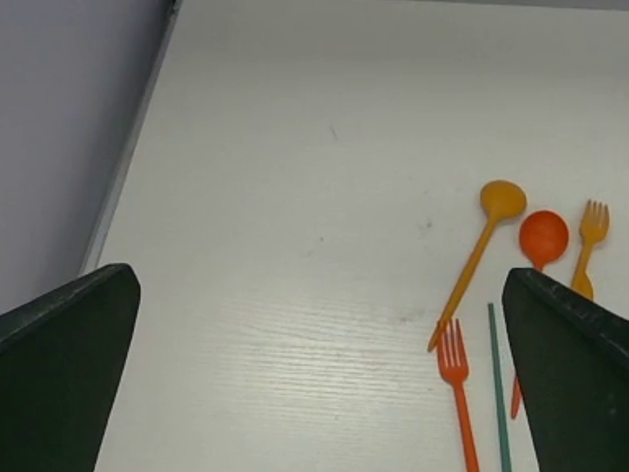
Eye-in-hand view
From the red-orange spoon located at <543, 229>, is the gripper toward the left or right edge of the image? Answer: Left
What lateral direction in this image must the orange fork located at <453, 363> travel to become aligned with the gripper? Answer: Left
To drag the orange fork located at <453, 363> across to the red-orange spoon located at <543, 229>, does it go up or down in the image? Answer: Up
